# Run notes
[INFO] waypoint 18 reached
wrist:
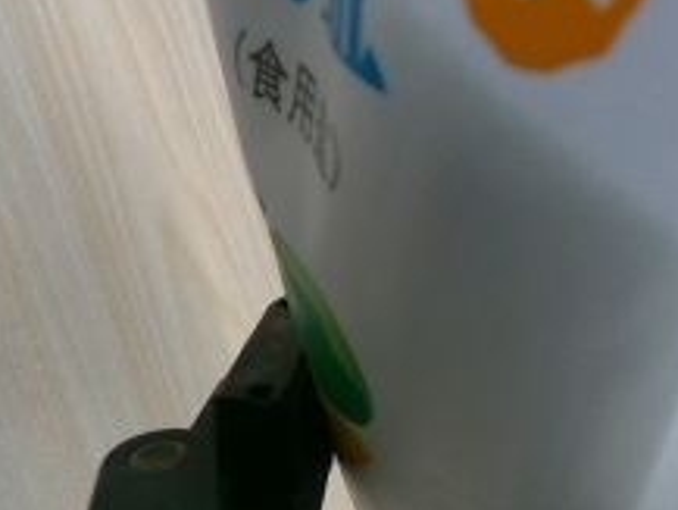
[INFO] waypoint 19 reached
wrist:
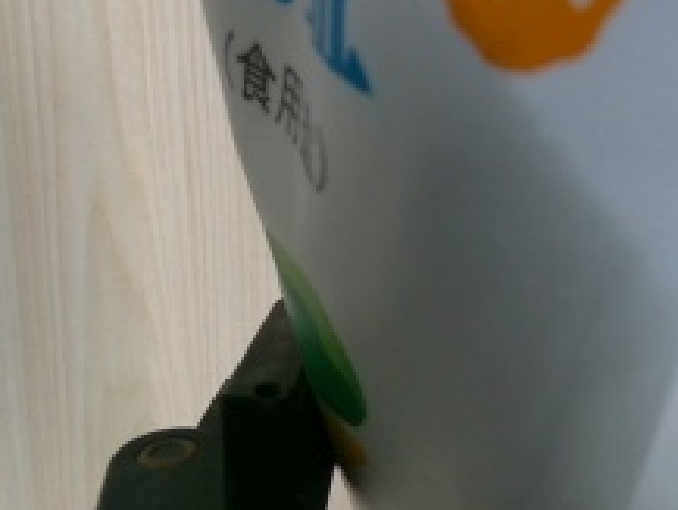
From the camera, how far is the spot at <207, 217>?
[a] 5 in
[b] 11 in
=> b
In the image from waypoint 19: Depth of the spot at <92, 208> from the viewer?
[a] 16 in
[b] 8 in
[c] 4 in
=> b
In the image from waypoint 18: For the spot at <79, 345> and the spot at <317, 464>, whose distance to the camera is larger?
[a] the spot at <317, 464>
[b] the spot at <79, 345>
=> b
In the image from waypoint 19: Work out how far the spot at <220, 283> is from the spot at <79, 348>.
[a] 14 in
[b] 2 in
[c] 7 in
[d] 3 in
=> d
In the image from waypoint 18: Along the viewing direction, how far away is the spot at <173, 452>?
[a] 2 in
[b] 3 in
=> b
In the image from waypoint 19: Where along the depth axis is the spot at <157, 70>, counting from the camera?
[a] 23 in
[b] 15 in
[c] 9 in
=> c
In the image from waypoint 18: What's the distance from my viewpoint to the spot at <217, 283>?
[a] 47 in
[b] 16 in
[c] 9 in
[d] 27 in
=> c
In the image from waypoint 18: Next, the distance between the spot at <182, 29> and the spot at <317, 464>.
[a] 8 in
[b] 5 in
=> a
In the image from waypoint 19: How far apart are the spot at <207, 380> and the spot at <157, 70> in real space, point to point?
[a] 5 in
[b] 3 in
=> a
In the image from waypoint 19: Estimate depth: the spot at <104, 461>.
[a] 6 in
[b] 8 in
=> b
